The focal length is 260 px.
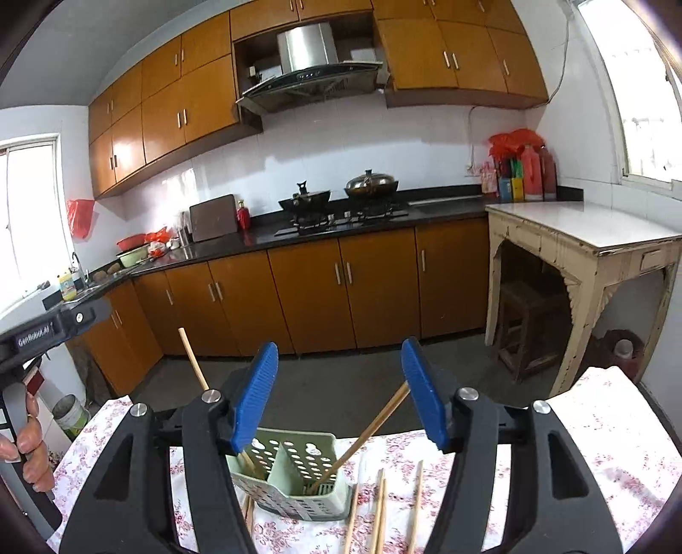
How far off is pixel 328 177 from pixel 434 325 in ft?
3.81

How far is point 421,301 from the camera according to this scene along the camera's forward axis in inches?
53.46

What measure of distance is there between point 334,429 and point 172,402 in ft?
3.36

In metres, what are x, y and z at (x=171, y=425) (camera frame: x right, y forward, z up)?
(-0.058, 0.066, -0.051)

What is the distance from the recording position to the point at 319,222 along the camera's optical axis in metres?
1.44

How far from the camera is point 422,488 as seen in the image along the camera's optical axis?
0.818 feet

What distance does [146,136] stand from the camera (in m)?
1.27

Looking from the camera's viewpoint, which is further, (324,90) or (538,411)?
(324,90)

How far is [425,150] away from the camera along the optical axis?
1.57m

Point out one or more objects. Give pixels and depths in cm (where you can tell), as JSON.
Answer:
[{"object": "floral tablecloth", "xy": [597, 435]}, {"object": "cream side table", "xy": [588, 243]}, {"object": "pale green perforated utensil holder", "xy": [294, 473], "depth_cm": 25.1}]

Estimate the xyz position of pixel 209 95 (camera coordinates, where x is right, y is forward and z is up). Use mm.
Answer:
(-806, 1179, 1112)

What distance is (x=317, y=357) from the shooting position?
155.1 centimetres

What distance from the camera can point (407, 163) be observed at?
5.289 feet

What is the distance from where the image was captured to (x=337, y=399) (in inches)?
47.15

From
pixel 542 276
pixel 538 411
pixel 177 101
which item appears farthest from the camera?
pixel 177 101

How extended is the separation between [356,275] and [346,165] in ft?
2.65

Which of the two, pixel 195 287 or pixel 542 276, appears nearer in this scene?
pixel 542 276

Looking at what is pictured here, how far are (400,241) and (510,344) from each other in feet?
2.68
